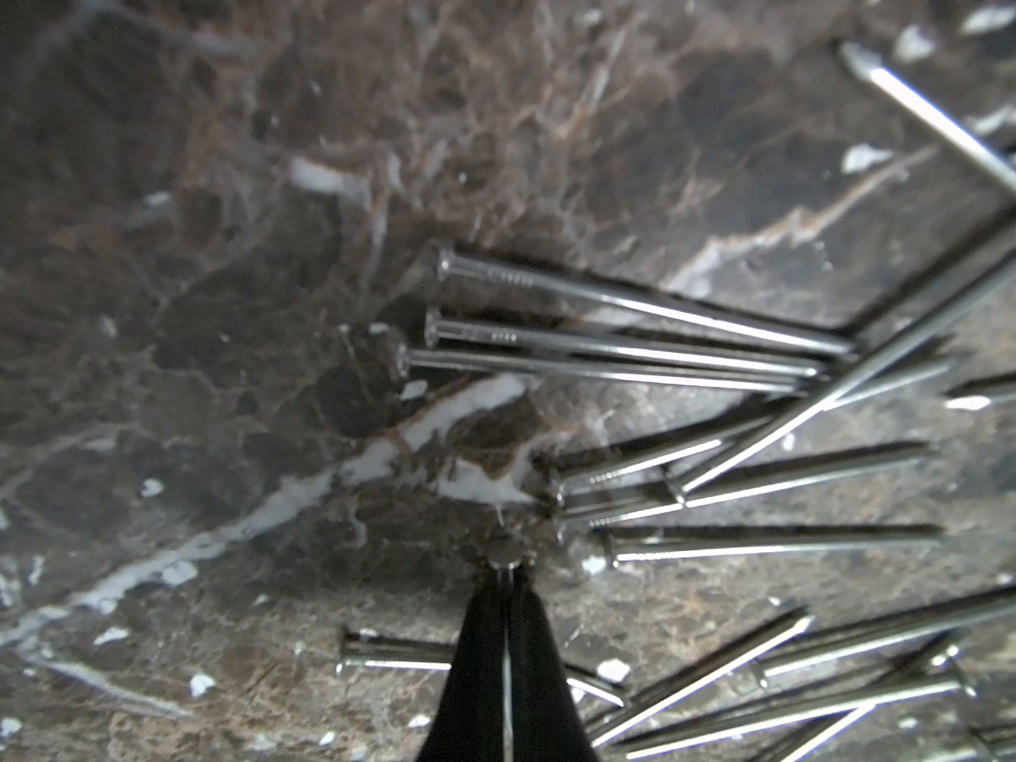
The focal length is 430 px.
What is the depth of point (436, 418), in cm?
7.7
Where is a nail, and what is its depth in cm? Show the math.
Position in the image: (491, 271)
Edge pixels: (438, 261), (852, 342)
Size in the image = √((852 - 438)² + (342 - 261)²) = 422 px
Physical size ≈ 6.9 cm
Distance from the camera = focal length · physical size / size in the image = 430 · 6.9 / 422 = 7.0 cm
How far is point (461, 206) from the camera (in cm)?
6.3
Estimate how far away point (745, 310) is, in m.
0.070
